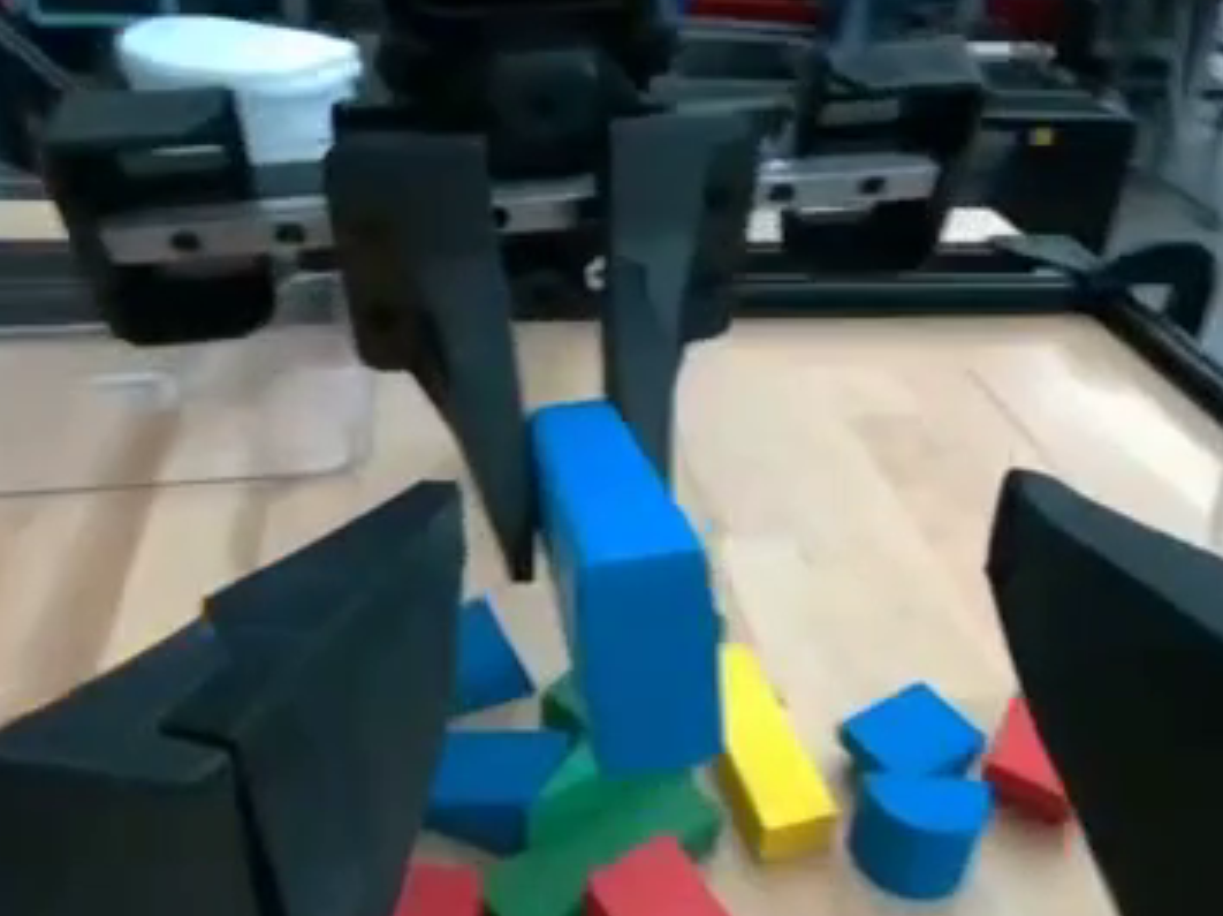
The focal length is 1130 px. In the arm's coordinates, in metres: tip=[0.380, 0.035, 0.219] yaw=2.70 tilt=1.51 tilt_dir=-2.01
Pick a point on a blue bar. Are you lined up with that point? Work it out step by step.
Blue bar: pixel (623, 551)
Spot straight below the gripper: (724, 740)
Error right in the picture ≈ -0.011 m
Error up in the picture ≈ 0.010 m
Picture right, in the arm's axes = (cos(yaw), sin(yaw)) = (cos(2.70), sin(2.70)) = (-0.904, 0.427)
Picture up, in the arm's axes = (-sin(yaw), cos(yaw)) = (-0.427, -0.904)
Move = error right × picture right + error up × picture up = -0.011 × (-0.904, 0.427) + 0.010 × (-0.427, -0.904) = (0.006, -0.014) m
New position = tip + move = (0.380, 0.035) + (0.006, -0.014) = (0.386, 0.021) m
Length of the move = √(0.006² + (-0.014)²) = 0.015 m
Lined up (within 0.02 m)? 0.015 < 0.02, so yes
